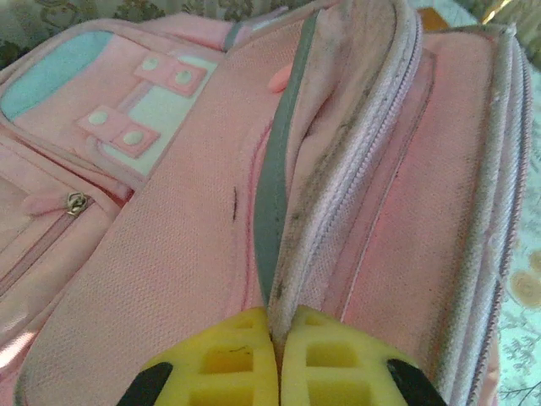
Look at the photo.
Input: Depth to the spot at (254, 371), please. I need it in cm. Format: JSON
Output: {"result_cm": 6.1}
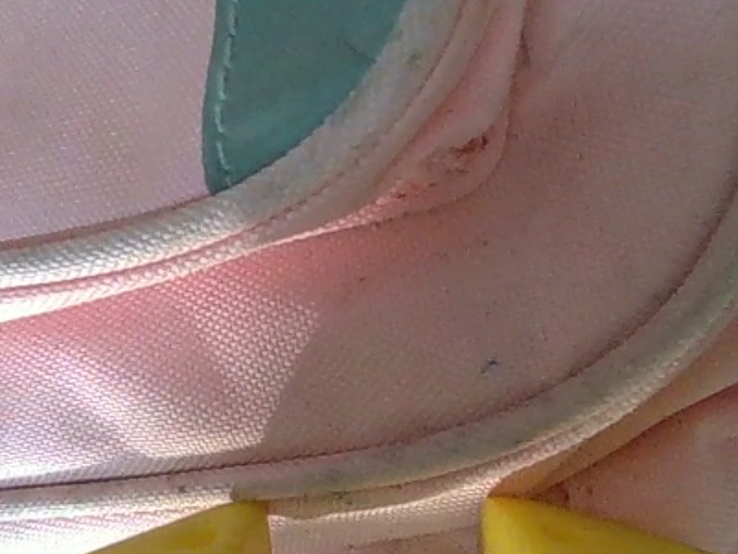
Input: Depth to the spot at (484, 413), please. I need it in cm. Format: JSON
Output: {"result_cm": 8.7}
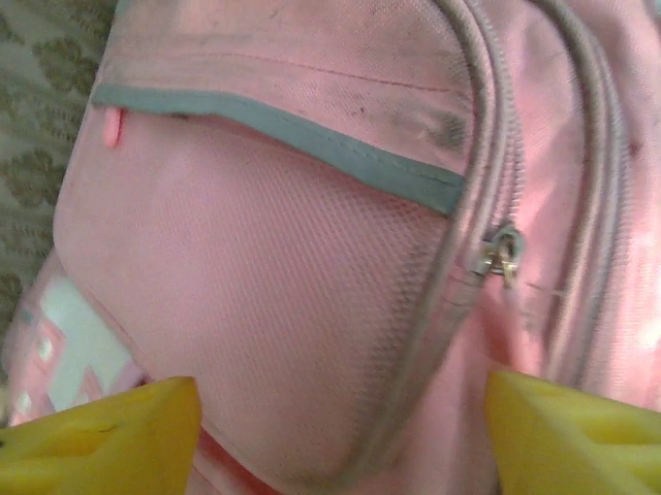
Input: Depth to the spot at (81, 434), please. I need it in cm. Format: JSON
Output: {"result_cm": 7.2}
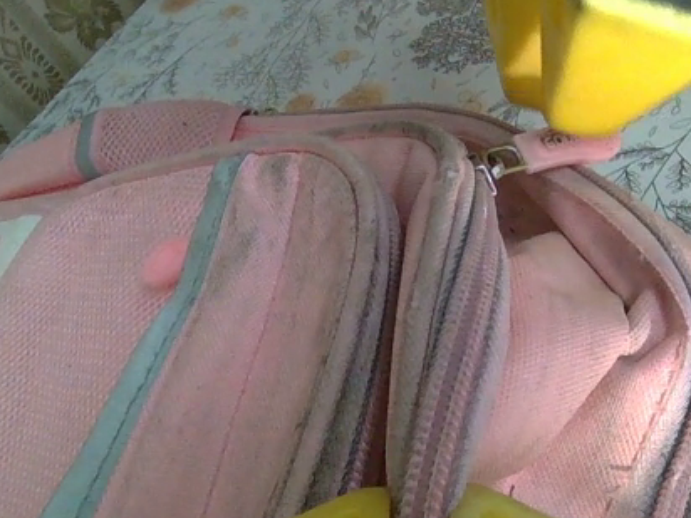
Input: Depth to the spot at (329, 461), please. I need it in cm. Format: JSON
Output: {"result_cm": 11.5}
